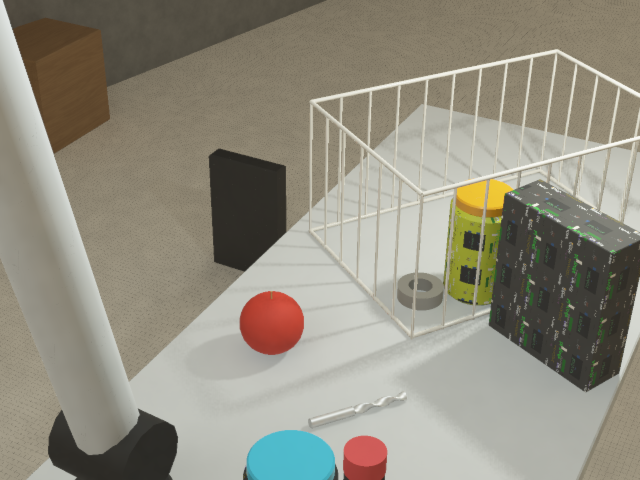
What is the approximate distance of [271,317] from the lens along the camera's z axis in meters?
1.23

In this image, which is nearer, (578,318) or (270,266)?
(578,318)

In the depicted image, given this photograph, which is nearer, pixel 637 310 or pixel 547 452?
pixel 547 452

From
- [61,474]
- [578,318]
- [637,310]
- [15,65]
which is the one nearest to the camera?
[15,65]

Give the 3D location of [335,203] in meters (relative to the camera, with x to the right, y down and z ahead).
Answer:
(0.024, -0.056, 1.592)

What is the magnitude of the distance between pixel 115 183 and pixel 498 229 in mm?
2136

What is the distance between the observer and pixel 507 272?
4.162ft

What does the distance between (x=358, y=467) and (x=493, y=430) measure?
1.644 feet

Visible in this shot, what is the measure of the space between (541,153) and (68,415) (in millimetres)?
983

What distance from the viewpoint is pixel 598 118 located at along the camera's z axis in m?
3.69

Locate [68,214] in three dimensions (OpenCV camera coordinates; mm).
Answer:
(-194, -20, 799)

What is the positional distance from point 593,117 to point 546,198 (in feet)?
8.55

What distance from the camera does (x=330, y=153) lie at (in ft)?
11.28

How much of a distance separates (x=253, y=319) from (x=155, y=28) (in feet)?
9.55

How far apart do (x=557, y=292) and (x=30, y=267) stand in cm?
64.7

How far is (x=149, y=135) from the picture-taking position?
3.53 m

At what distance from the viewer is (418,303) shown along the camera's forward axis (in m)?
1.35

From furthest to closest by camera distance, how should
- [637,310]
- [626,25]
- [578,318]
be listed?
[626,25] > [637,310] > [578,318]

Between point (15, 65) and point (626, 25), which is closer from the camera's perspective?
point (15, 65)

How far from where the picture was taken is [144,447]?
3.151 ft

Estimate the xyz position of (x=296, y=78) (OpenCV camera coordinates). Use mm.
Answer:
(-90, -615, 3957)

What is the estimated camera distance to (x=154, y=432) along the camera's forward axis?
38.12 inches

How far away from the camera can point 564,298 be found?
120.1 cm
